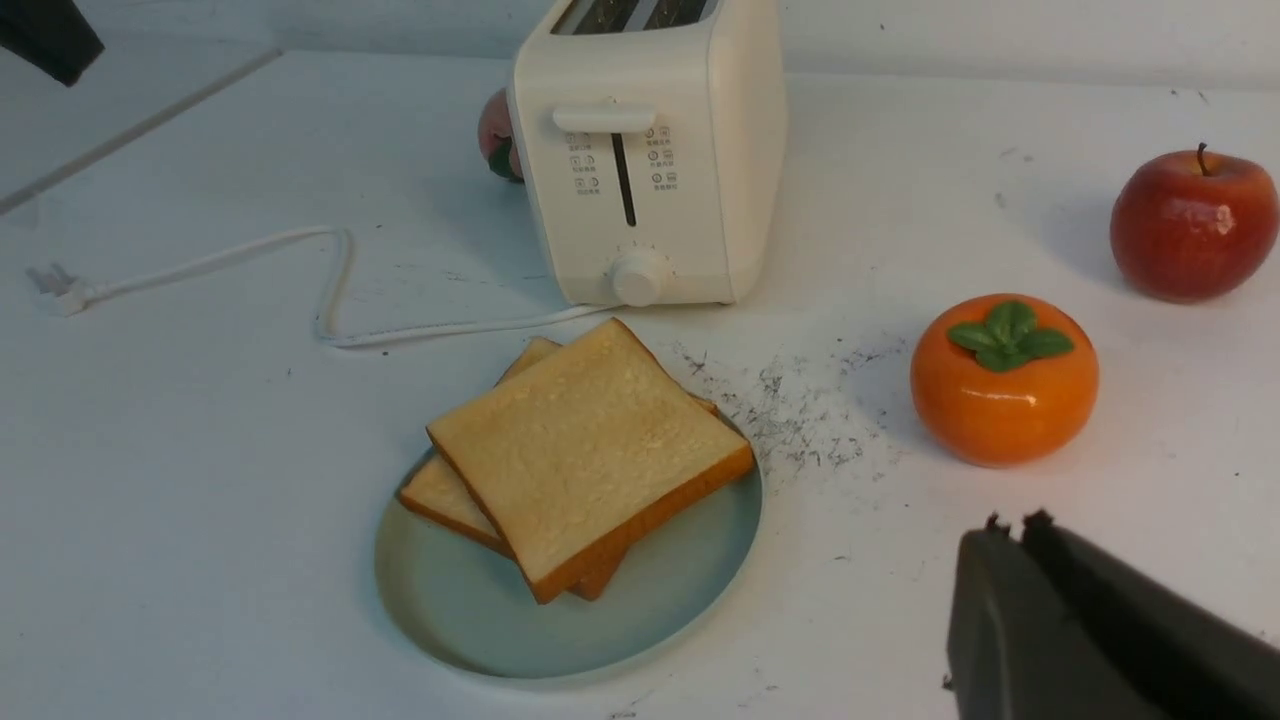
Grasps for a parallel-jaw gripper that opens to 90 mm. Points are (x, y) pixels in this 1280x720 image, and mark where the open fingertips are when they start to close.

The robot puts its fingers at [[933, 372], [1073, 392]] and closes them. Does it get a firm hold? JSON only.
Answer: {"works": false, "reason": "too_narrow"}

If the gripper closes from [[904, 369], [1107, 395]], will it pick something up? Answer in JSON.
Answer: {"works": true}

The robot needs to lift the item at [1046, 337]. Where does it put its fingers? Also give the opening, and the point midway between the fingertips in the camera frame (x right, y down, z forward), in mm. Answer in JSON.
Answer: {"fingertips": [[901, 379], [1106, 398]], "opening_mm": 90, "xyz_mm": [160, 6, 428]}

